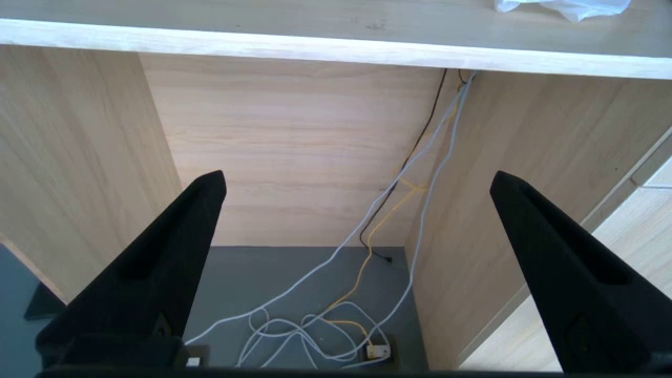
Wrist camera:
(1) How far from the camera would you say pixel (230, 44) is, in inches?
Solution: That's 9.7 in.
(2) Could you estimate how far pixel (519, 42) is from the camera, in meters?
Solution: It's roughly 0.272 m from the lens.
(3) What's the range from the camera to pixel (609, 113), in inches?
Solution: Roughly 17.6 in.
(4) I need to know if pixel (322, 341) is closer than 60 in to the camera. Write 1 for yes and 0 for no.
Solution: 1
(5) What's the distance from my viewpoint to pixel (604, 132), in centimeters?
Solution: That's 45.2 cm.
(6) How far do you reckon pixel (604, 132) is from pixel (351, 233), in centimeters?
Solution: ~83.5 cm
